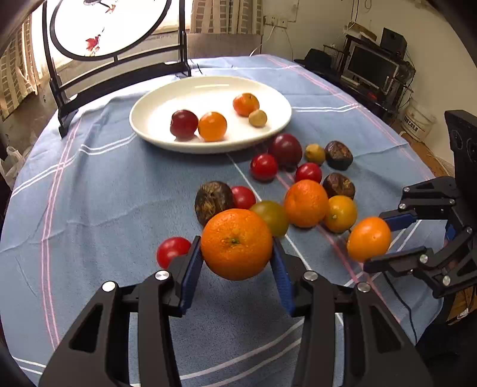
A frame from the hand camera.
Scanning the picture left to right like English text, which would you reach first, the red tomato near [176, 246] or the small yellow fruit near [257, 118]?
the red tomato
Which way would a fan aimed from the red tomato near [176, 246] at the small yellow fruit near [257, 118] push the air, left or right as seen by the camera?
right
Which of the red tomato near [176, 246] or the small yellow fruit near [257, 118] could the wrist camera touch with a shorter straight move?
the red tomato
